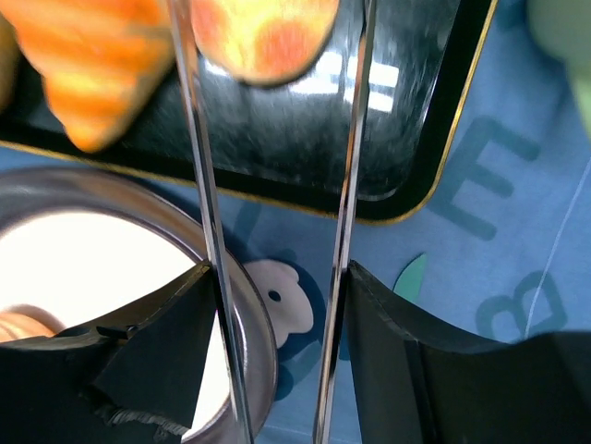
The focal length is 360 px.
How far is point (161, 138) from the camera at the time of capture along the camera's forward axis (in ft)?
0.653

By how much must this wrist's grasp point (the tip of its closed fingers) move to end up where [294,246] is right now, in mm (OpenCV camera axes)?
(5, -6, 60)

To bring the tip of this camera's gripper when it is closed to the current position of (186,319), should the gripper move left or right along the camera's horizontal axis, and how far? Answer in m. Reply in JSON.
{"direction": "left", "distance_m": 0.026}

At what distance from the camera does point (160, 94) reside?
193 mm

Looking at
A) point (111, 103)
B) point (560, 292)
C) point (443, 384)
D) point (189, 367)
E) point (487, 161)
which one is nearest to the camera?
point (443, 384)

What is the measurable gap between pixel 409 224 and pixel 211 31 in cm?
13.9

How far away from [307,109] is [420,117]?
60 millimetres

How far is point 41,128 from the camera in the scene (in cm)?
19.9

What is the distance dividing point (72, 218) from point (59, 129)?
0.050 meters

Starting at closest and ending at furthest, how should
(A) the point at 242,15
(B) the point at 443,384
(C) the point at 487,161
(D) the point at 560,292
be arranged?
(B) the point at 443,384, (A) the point at 242,15, (C) the point at 487,161, (D) the point at 560,292

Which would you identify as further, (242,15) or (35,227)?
(35,227)

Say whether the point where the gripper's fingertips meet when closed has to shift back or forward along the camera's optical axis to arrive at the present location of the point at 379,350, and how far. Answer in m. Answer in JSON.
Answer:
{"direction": "back", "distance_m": 0.064}

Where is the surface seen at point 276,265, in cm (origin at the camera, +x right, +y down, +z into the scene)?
(-1.1, 2.2, 21.2)

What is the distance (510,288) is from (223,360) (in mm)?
180

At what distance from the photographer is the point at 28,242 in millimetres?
210

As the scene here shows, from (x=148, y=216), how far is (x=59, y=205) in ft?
0.169

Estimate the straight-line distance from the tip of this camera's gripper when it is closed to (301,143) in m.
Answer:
0.078

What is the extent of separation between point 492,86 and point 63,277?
10.45 inches

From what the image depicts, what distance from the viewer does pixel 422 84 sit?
7.26 inches

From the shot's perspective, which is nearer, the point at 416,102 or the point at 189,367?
the point at 189,367

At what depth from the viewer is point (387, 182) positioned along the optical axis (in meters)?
0.200

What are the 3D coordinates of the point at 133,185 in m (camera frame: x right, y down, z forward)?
(-0.082, -0.021, 0.181)

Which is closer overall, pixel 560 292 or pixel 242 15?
pixel 242 15

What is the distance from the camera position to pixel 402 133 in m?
0.192

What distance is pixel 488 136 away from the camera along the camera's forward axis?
18.8 centimetres

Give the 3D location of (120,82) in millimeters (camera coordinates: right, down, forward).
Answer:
(-80, -66, 164)

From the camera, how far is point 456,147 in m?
0.190
